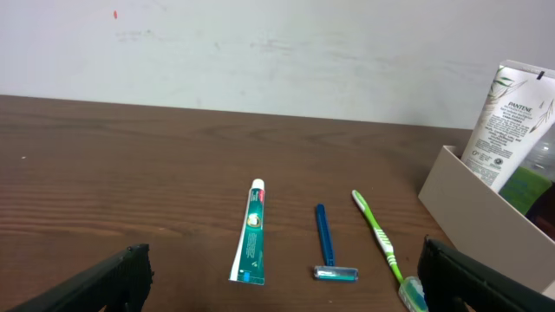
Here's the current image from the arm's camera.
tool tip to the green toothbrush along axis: 4.3 inches
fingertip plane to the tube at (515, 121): 8.5 inches
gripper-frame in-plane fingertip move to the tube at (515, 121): right 10.0 inches; down 1.0 inches
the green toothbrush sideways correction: right 4.9 inches
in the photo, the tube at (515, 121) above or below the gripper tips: above
